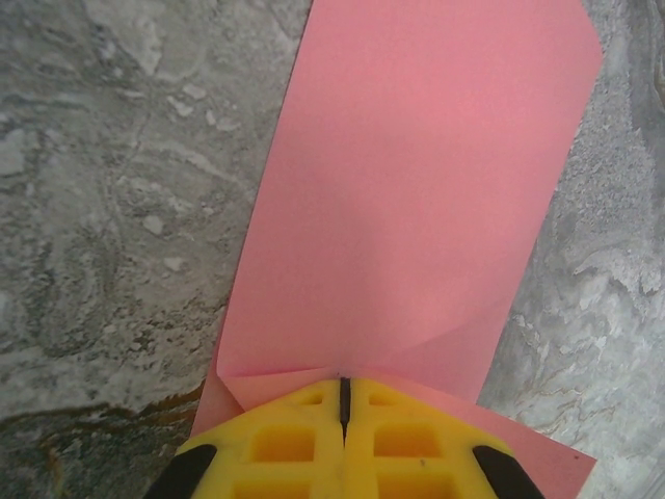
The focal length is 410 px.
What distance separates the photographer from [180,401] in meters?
0.070

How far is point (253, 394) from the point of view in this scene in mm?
79

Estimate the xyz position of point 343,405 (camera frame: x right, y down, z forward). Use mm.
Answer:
(1, 29, 76)

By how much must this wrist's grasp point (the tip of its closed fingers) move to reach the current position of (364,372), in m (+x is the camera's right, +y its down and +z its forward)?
(0.005, -0.006, 0.004)

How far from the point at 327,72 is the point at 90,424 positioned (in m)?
0.068

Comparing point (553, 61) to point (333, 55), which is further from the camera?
point (553, 61)

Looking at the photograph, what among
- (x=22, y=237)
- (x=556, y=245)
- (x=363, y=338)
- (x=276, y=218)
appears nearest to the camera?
(x=22, y=237)

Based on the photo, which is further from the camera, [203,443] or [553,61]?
[553,61]

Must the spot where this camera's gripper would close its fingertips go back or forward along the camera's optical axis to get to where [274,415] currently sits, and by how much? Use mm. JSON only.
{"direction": "back", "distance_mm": 20}

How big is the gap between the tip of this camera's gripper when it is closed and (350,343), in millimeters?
14

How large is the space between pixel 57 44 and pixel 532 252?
12.7 cm

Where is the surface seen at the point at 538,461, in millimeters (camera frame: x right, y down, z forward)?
(47, 49, 94)

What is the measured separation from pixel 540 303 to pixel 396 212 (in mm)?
86

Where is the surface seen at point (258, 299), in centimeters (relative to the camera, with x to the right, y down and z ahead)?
(-1.4, 0.9, 7.3)

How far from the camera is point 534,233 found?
0.414 ft

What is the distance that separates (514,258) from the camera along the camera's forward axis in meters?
0.123

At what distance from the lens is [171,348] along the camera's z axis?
2.62 inches

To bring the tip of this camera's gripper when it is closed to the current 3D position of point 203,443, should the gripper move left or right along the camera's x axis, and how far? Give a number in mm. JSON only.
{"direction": "left", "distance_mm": 22}

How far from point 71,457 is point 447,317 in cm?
8.7

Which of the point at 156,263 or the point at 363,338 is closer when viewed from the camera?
the point at 156,263

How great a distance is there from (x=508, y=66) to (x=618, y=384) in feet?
0.743

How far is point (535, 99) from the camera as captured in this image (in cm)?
10.6

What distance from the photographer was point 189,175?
6.0 cm

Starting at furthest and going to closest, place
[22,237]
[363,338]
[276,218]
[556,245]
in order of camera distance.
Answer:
[556,245] → [363,338] → [276,218] → [22,237]

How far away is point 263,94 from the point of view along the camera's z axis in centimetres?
6.3

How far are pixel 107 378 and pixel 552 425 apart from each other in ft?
0.644

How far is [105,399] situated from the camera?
0.205 feet
